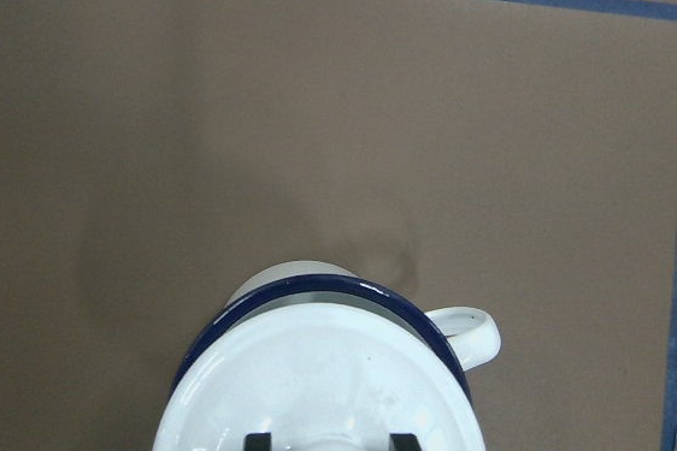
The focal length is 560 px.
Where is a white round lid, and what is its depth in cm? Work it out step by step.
Pixel: (322, 375)
Opposite edges: (183, 377), (453, 377)
Size in the image = 453 - 183 = 270 px
Physical size: about 8.2 cm
Distance = focal length * physical size / size in the image = 560 * 8.2 / 270 = 17.0 cm
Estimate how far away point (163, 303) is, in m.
0.30
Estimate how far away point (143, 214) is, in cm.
30.0
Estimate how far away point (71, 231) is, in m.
0.30
